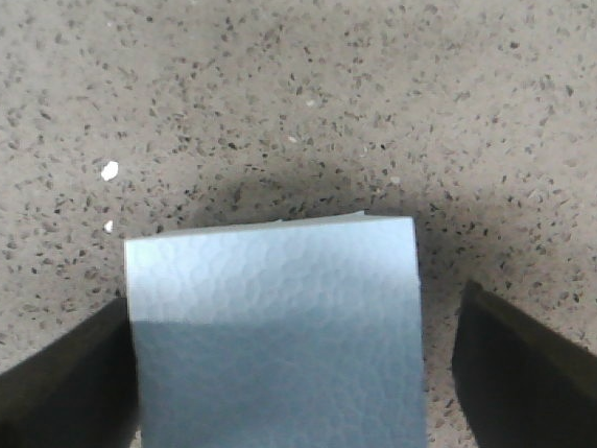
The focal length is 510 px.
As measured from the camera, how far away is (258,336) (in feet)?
0.345

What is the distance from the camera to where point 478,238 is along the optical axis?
6.74 inches

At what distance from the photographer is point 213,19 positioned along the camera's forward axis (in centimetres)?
16.6

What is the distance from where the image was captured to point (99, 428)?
0.288 feet

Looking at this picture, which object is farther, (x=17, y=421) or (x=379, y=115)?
(x=379, y=115)

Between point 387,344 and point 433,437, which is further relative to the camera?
point 433,437

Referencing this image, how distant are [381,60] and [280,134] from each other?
0.042 meters

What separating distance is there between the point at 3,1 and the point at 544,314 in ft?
0.665

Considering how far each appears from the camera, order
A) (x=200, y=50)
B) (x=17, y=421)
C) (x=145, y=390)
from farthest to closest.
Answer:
1. (x=200, y=50)
2. (x=145, y=390)
3. (x=17, y=421)

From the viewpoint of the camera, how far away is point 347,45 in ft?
0.555

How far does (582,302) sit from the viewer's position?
0.173 meters

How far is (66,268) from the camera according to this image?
0.162 meters

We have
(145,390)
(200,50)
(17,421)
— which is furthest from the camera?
(200,50)

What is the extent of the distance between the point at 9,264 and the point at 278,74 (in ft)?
0.339

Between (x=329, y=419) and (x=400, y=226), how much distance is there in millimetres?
42

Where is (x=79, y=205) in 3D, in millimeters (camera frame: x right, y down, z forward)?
(-69, -6, 163)

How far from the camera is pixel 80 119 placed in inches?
6.43

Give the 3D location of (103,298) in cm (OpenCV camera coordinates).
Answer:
(-6.1, 2.3, 16.3)

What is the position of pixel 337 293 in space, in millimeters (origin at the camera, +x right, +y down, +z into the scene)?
(8, 14, 106)

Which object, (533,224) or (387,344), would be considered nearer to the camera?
(387,344)

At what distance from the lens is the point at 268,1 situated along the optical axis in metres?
0.168

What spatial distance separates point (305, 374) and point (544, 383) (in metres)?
0.045

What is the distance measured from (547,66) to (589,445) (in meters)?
0.140
